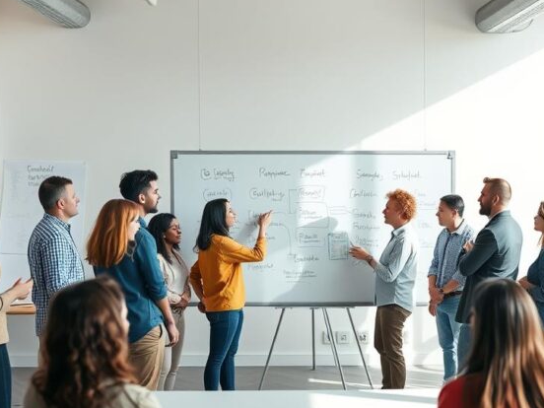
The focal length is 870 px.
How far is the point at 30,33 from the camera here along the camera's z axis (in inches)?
280

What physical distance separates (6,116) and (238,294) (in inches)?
111

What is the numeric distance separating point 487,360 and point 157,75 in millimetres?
5430

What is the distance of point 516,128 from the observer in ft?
23.1

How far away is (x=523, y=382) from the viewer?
207 centimetres

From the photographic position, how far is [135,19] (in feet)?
23.3

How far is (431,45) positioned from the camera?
7052mm

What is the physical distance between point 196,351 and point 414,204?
244cm

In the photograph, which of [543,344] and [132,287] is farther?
[132,287]

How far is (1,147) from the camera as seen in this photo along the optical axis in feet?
23.4

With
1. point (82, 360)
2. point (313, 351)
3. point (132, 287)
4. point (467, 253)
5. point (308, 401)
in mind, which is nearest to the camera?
point (82, 360)

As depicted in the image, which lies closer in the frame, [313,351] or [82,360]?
[82,360]

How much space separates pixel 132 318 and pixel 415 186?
3.39 metres

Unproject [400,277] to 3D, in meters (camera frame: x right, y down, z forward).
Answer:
(0.84, 0.48, 5.59)

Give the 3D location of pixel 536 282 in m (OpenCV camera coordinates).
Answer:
(1.47, 0.44, 4.75)

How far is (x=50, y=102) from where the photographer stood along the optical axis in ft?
23.4

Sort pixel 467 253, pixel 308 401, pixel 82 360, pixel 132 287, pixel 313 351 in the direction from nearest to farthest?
pixel 82 360 → pixel 308 401 → pixel 132 287 → pixel 467 253 → pixel 313 351

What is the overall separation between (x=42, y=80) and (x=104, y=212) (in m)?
3.50

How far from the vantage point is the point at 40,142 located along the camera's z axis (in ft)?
23.4

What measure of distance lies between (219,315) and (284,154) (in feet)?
6.04

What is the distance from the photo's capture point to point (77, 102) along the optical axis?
7130 mm

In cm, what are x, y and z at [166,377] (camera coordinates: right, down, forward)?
(-65, 108, 539)

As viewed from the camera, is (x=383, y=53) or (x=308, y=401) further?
(x=383, y=53)
